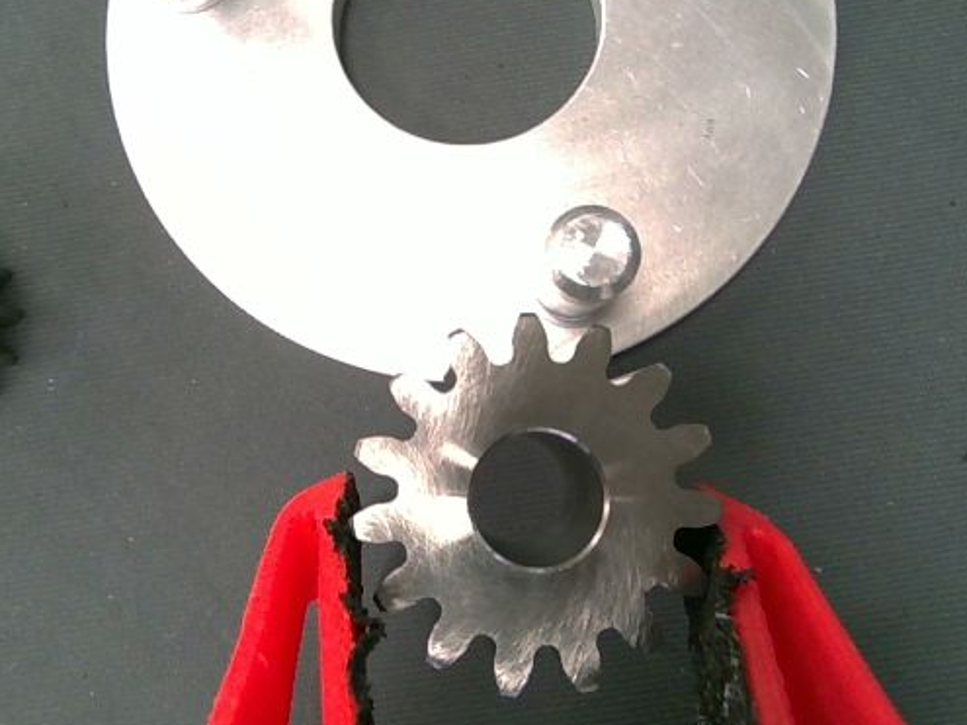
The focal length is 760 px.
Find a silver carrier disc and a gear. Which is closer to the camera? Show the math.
Silver carrier disc: pixel (362, 237), depth ≈ 13.7 cm
Gear: pixel (532, 608), depth ≈ 8.2 cm
Comparison: 8.2 < 13.7
Closer to the camera: gear
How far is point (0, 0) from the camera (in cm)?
15.2
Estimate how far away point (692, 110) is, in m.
0.14
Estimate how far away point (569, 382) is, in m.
0.09
